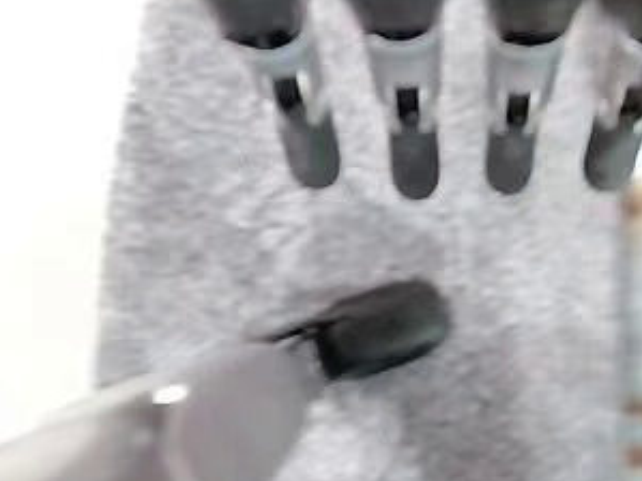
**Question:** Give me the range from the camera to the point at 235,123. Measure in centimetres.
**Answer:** 65.8 centimetres

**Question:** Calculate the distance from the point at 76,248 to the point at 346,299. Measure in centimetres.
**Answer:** 25.5 centimetres

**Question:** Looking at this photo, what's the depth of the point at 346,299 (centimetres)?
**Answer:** 61.8 centimetres

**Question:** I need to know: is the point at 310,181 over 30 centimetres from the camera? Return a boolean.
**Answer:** False

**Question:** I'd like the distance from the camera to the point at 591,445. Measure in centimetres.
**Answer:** 57.6 centimetres

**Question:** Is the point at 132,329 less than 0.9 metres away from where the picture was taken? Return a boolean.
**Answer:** True

